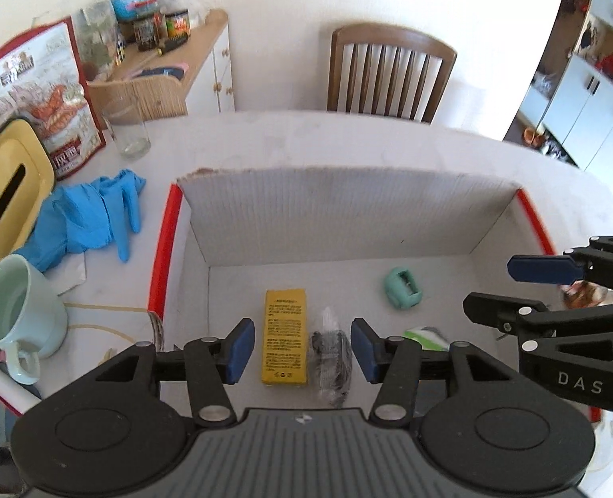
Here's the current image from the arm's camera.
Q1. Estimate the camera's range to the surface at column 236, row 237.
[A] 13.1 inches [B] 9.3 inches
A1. [B] 9.3 inches

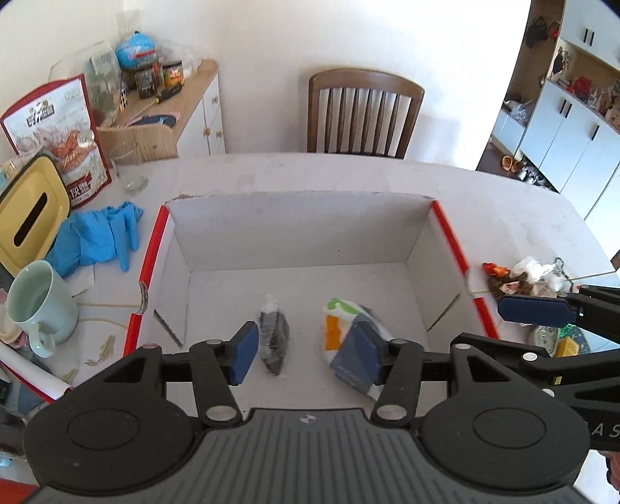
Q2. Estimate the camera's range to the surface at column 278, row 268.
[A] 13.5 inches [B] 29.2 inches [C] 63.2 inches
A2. [A] 13.5 inches

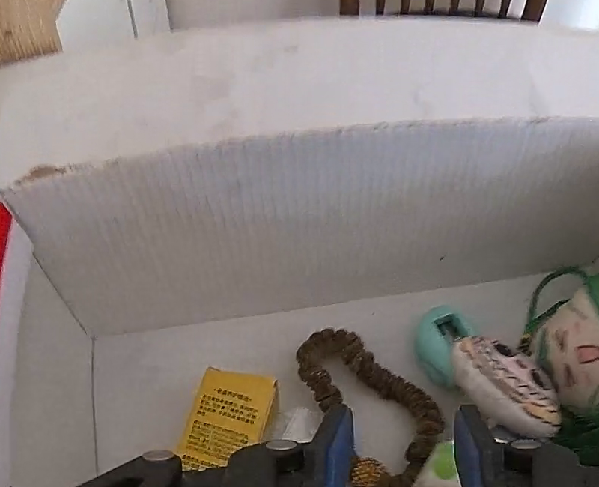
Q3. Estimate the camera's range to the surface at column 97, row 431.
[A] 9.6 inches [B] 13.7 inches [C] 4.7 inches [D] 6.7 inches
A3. [A] 9.6 inches

